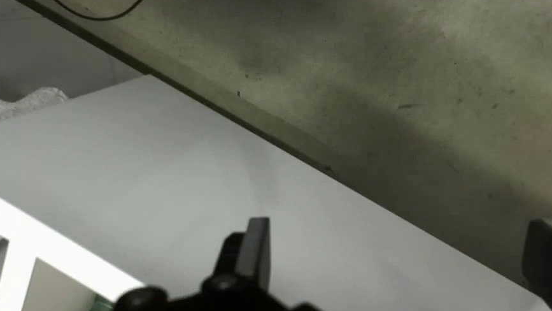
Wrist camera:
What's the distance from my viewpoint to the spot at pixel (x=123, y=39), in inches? Roughly 44.9 inches.
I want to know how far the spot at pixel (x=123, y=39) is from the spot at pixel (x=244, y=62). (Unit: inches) ~11.8 inches
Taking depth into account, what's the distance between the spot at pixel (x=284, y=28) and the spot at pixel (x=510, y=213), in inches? Close to 24.9 inches.
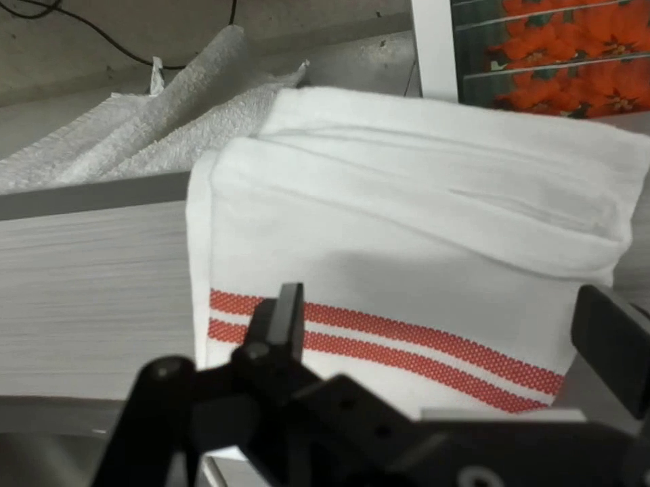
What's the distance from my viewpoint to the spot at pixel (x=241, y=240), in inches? Roughly 7.5 inches.
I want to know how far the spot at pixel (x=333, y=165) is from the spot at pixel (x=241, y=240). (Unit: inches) ~1.9 inches
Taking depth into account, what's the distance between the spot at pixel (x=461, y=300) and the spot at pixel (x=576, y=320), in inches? Close to 1.6 inches.
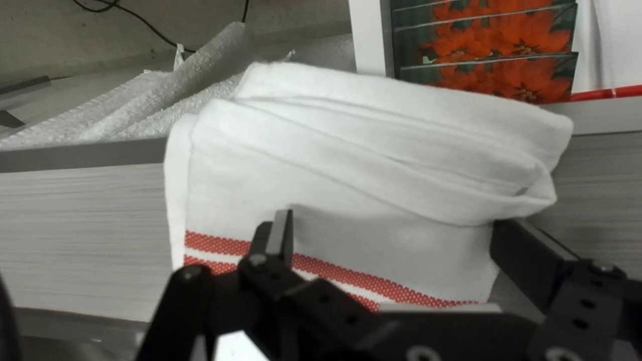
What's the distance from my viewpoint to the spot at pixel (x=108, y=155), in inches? Roughly 8.1 inches.
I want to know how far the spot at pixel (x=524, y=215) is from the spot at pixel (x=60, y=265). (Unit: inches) ~10.9 inches
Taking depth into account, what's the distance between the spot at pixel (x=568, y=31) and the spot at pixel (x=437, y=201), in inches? Close to 8.2 inches.
